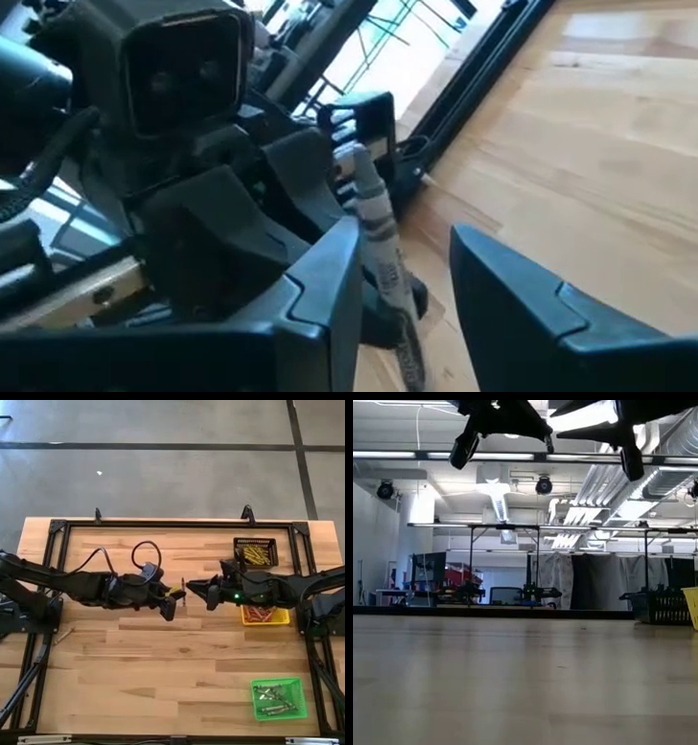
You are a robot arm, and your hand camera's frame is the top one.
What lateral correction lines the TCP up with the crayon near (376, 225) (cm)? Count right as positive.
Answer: -1.0
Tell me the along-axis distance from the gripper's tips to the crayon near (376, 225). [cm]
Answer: 1.0
